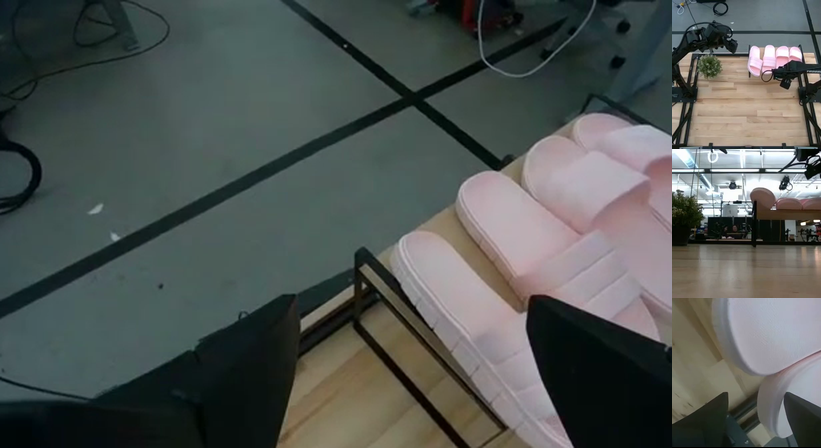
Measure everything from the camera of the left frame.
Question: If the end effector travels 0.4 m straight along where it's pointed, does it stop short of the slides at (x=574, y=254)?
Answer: No.

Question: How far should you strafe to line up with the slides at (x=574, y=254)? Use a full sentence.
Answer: The side offset from the fingertips to the slides at (x=574, y=254) works out to 16.8 cm to the right.

